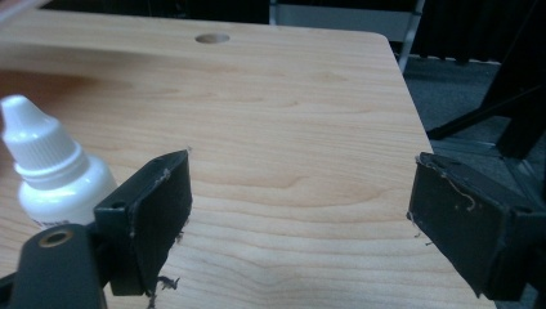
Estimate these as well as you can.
Ranking the surface at [332, 180] and the surface at [256, 31] by depth, the farther comes out as the surface at [256, 31].
